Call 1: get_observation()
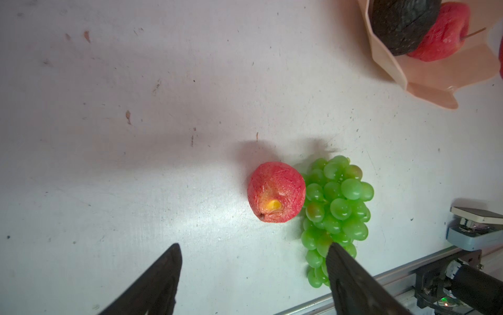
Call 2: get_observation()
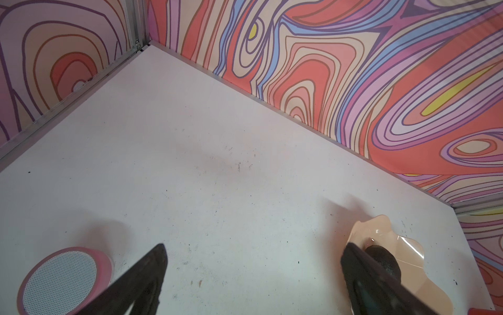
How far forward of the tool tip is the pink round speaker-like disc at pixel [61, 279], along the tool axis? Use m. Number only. 0.047
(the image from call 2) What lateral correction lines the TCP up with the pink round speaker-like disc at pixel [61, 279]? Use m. left 0.191
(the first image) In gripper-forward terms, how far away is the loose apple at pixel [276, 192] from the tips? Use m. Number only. 0.064
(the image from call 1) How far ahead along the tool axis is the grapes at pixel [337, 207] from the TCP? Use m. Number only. 0.062
